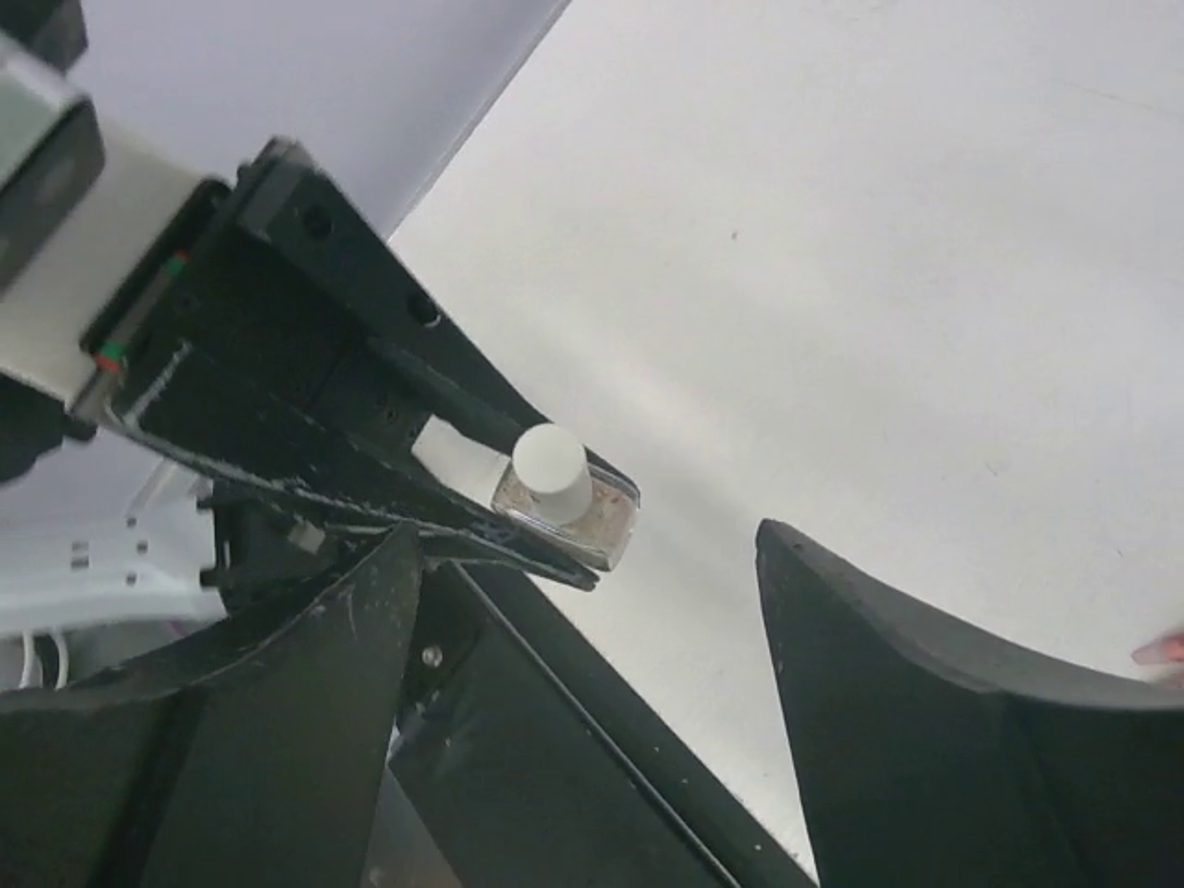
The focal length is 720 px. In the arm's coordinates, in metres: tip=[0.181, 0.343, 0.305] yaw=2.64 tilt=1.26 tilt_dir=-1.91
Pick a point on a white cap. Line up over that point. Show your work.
White cap: at (548, 454)
Spot straight below the gripper: (829, 646)
Gap right in the picture ≈ -0.011 m
Gap up in the picture ≈ 0.022 m
Picture right, in the arm's axes = (cos(yaw), sin(yaw)) = (cos(2.64), sin(2.64)) = (-0.877, 0.481)
Picture up, in the arm's axes = (-sin(yaw), cos(yaw)) = (-0.481, -0.877)
Move = gap right * picture right + gap up * picture up = -0.011 * (-0.877, 0.481) + 0.022 * (-0.481, -0.877) = (-0.001, -0.025) m
New position = tip + move = (0.181, 0.343) + (-0.001, -0.025) = (0.180, 0.318) m
Distance to move = sqrt((-0.001)^2 + (-0.025)^2) = 0.025 m
Lined up before moving (within 0.02 m)? 0.025 >= 0.02, so no
